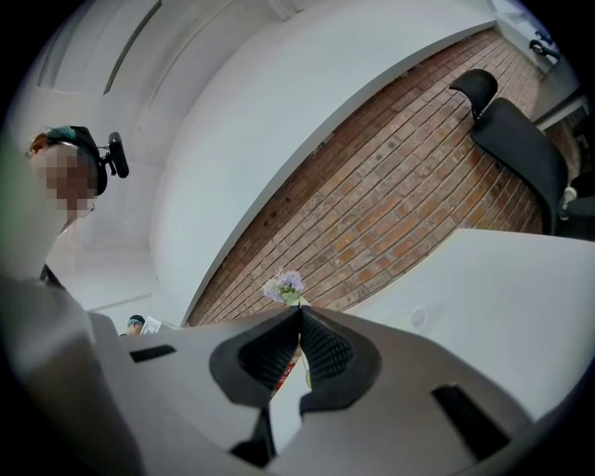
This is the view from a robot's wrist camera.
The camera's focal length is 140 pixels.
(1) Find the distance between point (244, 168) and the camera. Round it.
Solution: 67 centimeters
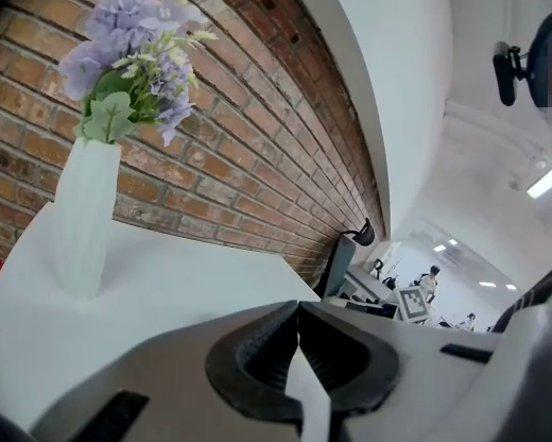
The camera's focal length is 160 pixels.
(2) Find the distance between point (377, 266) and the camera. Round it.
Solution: 233 centimeters
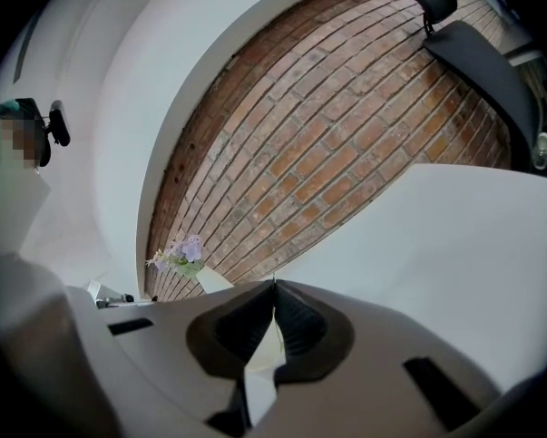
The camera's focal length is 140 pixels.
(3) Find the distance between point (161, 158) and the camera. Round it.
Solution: 47 centimeters
